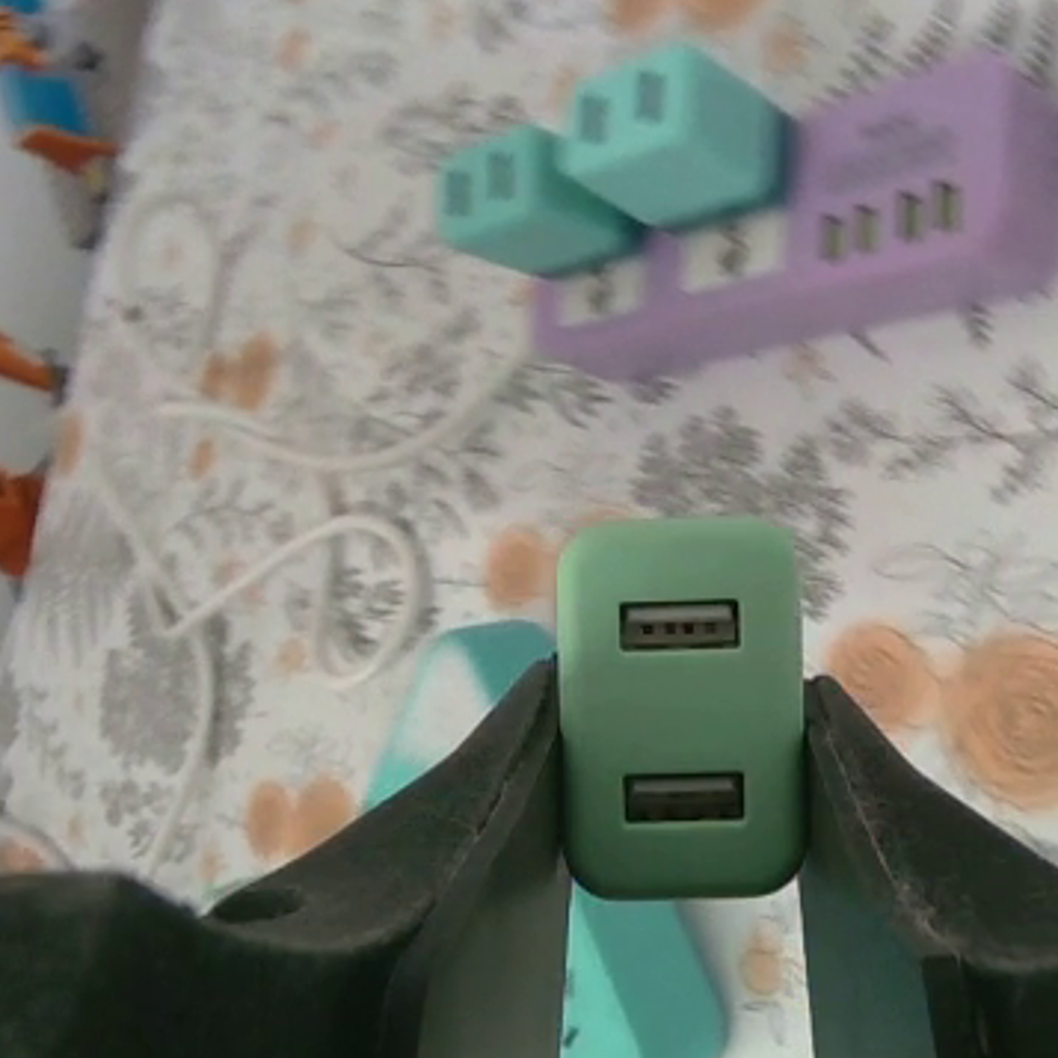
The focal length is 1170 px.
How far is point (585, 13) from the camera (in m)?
0.414
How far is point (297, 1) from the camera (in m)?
0.568
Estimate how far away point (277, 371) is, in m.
0.523
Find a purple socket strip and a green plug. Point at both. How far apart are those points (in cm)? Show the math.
Purple socket strip: at (849, 226), depth ≈ 28.2 cm
Green plug: at (677, 706), depth ≈ 12.2 cm
Gap across the image ≈ 10.2 cm
Depth gap = 28.2 - 12.2 = 16.0 cm
Straight-line distance = √(gap across the image² + depth gap²) = √(10.2² + 16.0²) = 19.0 cm
